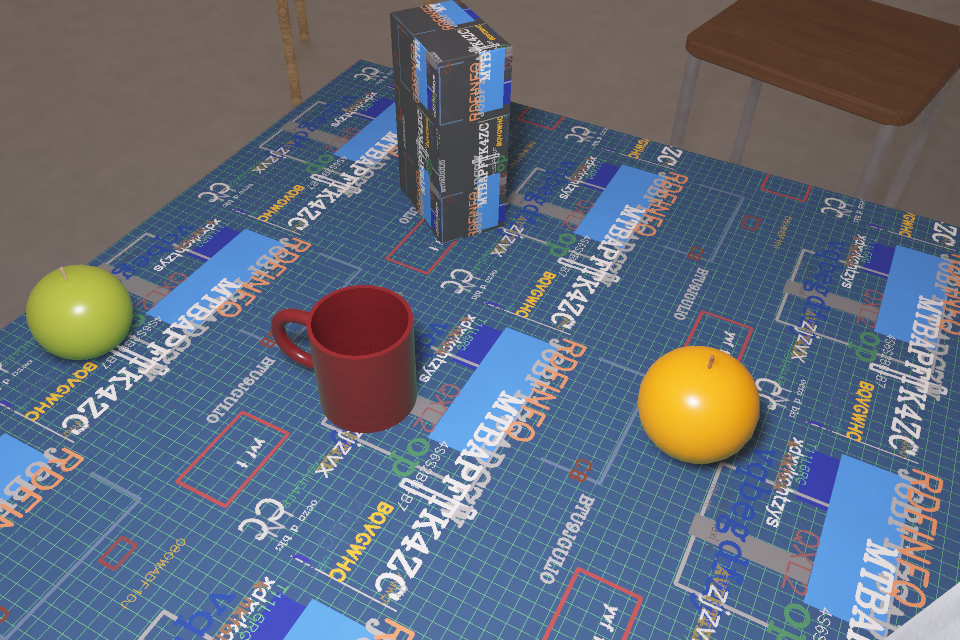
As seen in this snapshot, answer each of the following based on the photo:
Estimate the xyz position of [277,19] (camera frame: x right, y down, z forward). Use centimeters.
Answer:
(-64.1, -95.1, 264.2)

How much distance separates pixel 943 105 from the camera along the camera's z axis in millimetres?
2330

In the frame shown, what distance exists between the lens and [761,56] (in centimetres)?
154.1

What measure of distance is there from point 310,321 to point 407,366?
0.070 meters

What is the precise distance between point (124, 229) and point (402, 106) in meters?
1.383

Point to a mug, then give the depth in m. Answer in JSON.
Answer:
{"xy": [357, 331], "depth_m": 0.601}

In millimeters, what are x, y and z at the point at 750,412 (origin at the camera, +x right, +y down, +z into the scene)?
(170, 58, 525)

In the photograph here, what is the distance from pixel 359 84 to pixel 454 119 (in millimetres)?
317

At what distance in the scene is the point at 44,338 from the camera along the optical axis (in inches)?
23.02

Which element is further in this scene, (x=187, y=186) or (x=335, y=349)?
(x=187, y=186)

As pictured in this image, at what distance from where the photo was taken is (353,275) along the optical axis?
27.36 inches

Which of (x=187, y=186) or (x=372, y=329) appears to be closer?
(x=372, y=329)

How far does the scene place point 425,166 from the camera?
700 mm

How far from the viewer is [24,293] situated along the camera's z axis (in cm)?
172.3

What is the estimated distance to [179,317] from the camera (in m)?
0.656

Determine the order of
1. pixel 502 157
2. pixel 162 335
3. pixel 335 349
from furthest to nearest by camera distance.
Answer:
pixel 502 157 > pixel 162 335 > pixel 335 349

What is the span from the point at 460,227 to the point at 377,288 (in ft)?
0.552

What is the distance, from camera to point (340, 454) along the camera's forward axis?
0.565 meters
